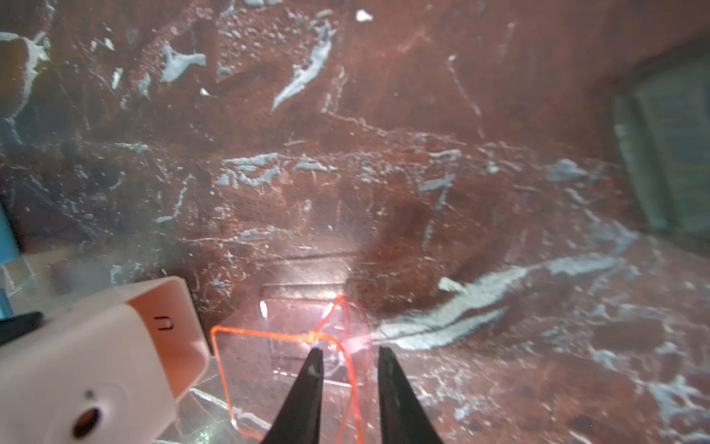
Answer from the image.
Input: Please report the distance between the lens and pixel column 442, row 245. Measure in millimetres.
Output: 100mm
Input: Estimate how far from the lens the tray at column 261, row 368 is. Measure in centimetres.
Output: 14cm
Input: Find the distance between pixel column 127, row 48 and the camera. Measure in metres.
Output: 0.12m
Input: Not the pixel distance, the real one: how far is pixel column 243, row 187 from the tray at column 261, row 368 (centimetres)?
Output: 9cm
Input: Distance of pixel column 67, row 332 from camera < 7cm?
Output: no
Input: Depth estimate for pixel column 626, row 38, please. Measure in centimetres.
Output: 7cm
